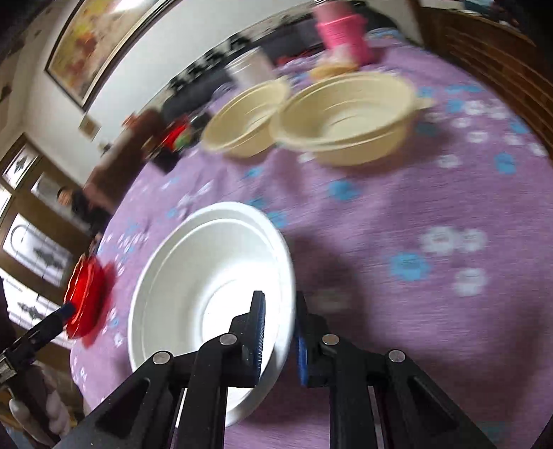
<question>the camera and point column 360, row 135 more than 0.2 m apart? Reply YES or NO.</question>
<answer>NO</answer>
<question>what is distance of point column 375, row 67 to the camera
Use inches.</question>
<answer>Maybe 10.4 in.</answer>
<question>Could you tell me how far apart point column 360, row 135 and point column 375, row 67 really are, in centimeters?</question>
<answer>26.2 cm or so.</answer>
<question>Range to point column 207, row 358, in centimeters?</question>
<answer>The depth is 6.5 cm.</answer>
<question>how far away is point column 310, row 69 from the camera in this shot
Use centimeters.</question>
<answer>It's about 38.6 cm away.</answer>
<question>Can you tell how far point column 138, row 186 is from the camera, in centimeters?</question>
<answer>54.2 cm, roughly.</answer>
